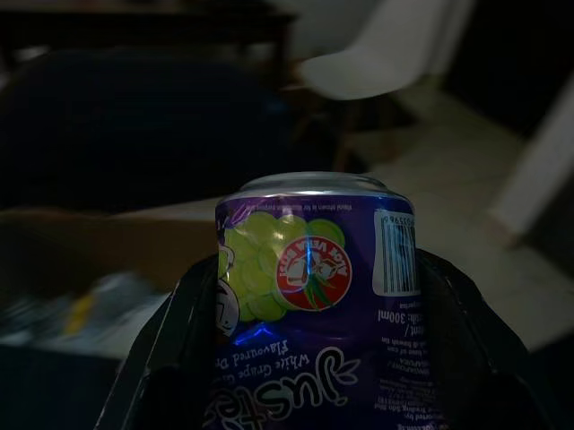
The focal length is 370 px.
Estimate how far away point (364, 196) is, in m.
0.082
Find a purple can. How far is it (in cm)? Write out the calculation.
Location: (321, 348)
Edges: (217, 301), (420, 301)
Size in pixels = 420 - 217 = 203 px
Real size ≈ 4.6 cm
Depth = focal length * real size / size in pixels = 370 * 4.6 / 203 = 8.4 cm
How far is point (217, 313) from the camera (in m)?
0.085
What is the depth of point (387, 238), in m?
0.082
